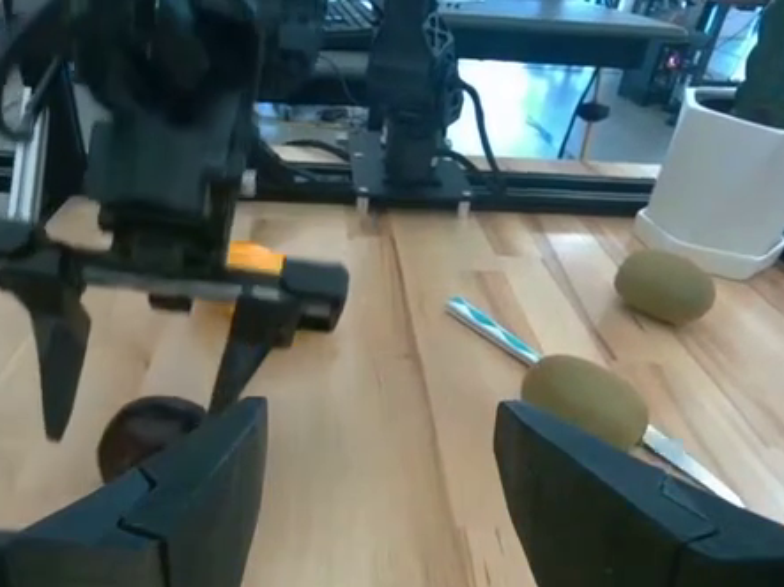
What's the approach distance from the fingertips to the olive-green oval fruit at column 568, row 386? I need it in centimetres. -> 19.2
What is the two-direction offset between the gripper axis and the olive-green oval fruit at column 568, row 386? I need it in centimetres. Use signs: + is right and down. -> (11.8, 9.1)
